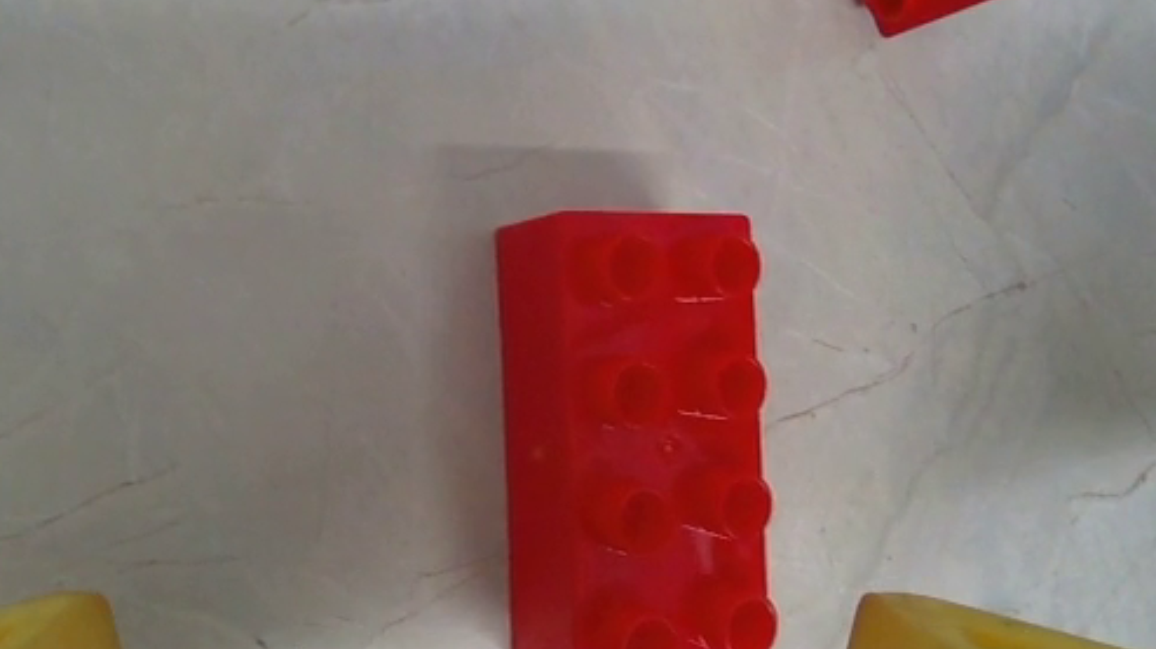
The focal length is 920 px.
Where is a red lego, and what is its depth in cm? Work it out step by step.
Pixel: (638, 495)
Endpoints: (507, 461), (760, 452)
Size in pixels = √((760 − 507)² + (461 − 452)²) = 253 px
True size ≈ 3.5 cm
Distance from the camera = focal length × true size / size in pixels = 920 × 3.5 / 253 = 12.7 cm
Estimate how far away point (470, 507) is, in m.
0.131
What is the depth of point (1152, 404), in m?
0.197
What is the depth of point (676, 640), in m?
0.116
